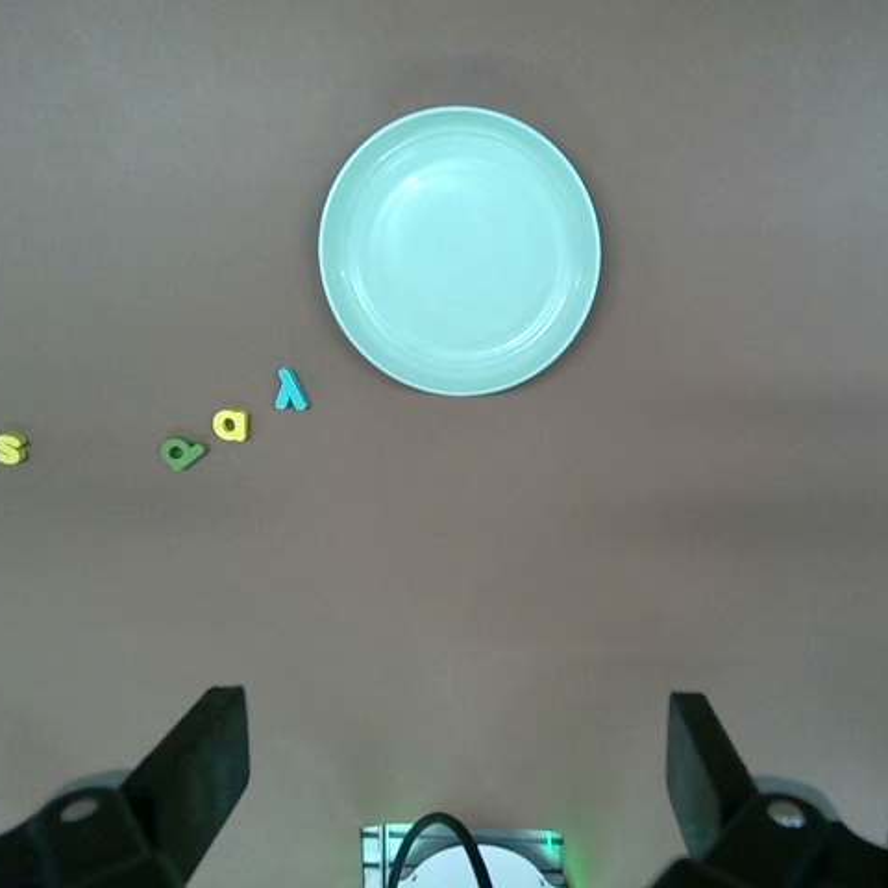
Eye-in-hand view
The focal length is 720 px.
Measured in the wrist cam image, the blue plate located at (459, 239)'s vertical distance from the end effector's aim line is 16.7 centimeters up.
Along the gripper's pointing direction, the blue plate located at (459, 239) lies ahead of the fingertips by 37.6 centimeters.
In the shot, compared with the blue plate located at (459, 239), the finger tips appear lower.
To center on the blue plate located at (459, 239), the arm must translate left.
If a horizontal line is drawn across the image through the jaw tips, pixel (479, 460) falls above it.
